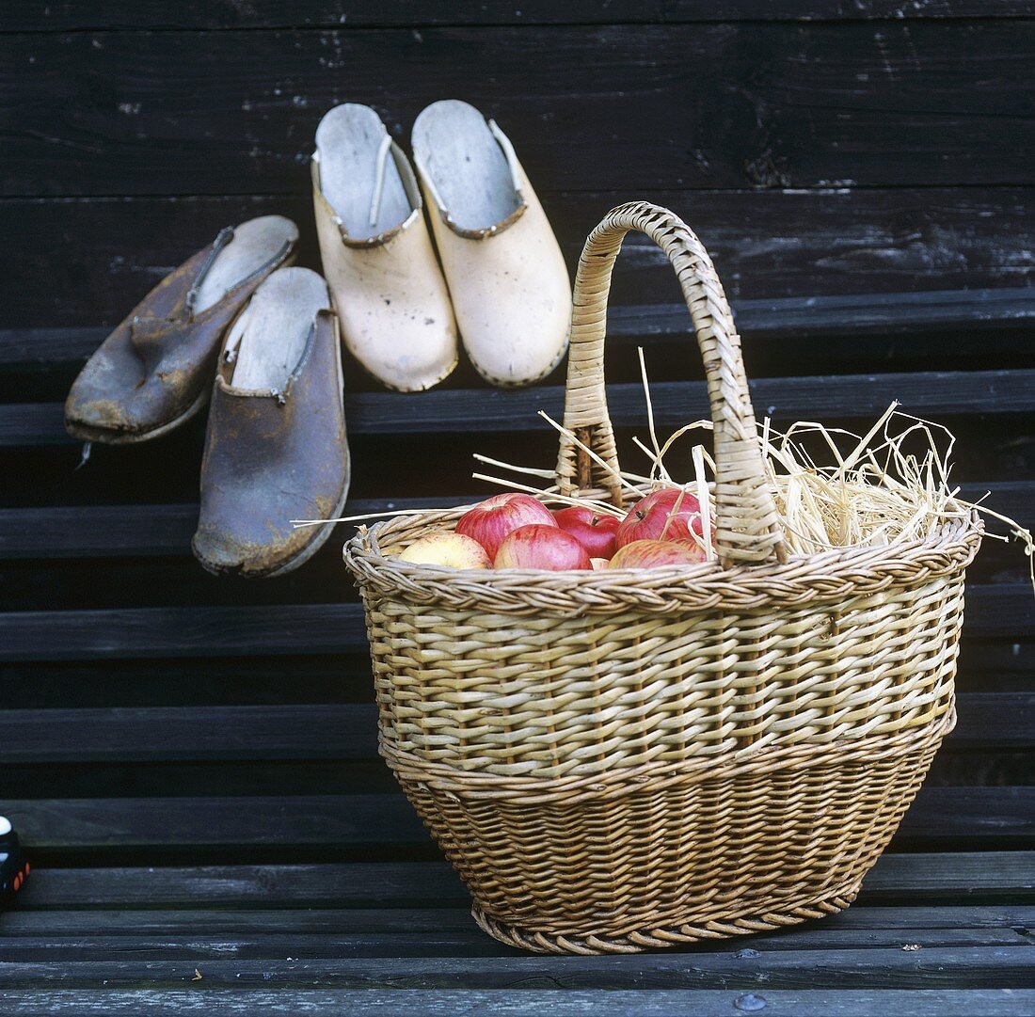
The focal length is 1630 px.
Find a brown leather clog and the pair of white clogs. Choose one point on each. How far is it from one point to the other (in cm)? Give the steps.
Brown leather clog: pixel (275, 434), depth ≈ 125.8 cm
Pair of white clogs: pixel (469, 245), depth ≈ 131.1 cm
Offset across the image ≈ 21.5 cm
Depth offset = 131.1 - 125.8 = 5.3 cm
Total distance = sqrt(offset across the image^2 + depth offset^2) = sqrt(21.5^2 + 5.3^2) = 22.1 cm
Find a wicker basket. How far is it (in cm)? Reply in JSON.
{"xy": [660, 691], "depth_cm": 100.8}
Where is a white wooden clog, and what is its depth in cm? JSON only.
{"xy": [380, 252], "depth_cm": 130.6}
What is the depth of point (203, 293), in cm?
134.1
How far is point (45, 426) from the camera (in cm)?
135.9
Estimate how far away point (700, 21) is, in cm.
135.9
